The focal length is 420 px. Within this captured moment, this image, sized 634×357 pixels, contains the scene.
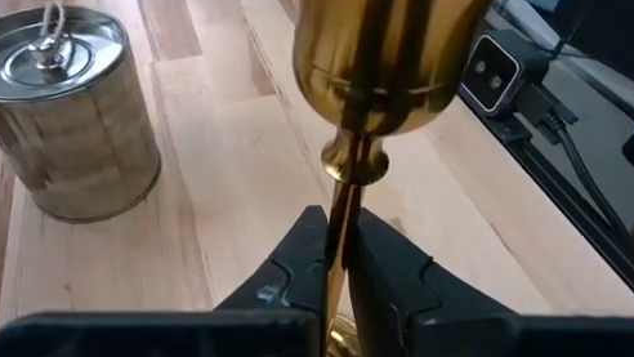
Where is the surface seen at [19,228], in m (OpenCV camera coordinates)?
(-0.166, 0.028, 0.225)

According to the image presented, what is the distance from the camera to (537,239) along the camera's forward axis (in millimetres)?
266

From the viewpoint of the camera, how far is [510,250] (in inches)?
10.14

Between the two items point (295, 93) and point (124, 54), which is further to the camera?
point (295, 93)

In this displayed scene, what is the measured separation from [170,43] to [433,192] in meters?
0.252

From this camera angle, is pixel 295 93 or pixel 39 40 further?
pixel 295 93

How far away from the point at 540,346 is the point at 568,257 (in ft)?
0.859

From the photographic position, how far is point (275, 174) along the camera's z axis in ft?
0.898

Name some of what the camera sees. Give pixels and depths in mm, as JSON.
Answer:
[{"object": "wide black crossbar", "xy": [155, 349], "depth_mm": 35}]

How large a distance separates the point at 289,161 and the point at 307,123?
40 millimetres

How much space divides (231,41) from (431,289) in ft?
1.121

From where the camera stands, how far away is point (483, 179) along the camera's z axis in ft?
0.965

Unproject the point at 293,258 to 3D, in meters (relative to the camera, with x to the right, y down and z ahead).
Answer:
(-0.004, 0.014, 0.077)

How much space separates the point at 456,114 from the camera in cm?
33.7

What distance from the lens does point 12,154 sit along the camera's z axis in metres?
0.192

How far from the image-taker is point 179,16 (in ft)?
1.254

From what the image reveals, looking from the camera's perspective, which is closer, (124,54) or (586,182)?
(124,54)

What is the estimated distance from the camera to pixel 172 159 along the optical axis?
0.271 metres
